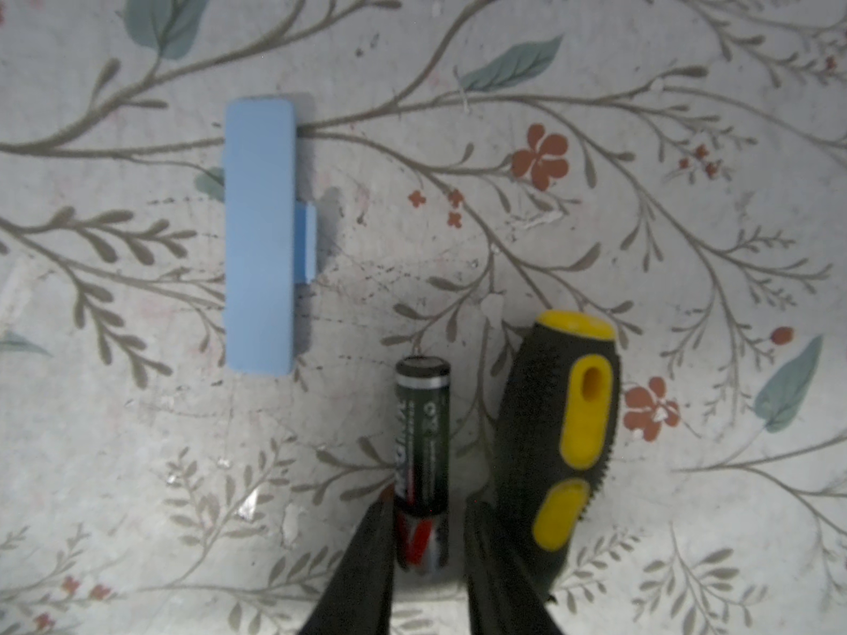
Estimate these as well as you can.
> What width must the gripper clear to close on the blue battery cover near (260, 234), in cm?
2.2 cm
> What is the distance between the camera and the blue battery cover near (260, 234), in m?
Approximately 0.083 m.
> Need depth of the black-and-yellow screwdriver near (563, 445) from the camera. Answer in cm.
About 7.8 cm from the camera.
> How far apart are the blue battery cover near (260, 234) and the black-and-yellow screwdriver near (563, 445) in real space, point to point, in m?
They're about 0.081 m apart.
